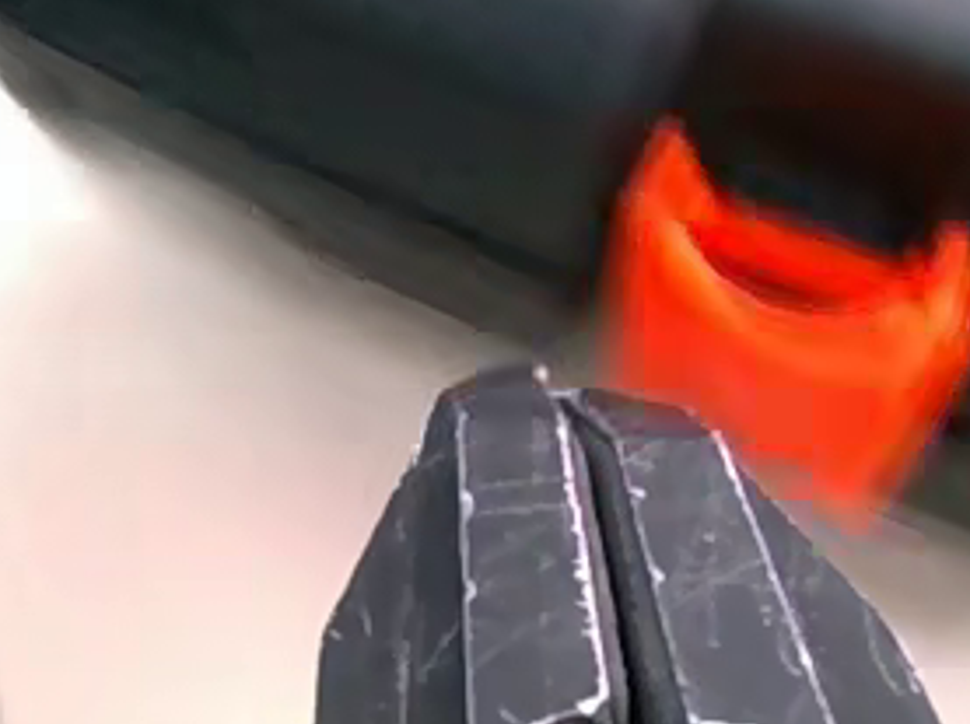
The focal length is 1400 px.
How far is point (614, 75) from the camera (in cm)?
12.4
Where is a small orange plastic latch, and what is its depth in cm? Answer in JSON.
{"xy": [807, 344], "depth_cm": 11.5}
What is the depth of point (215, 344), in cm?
18.1
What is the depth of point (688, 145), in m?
0.13
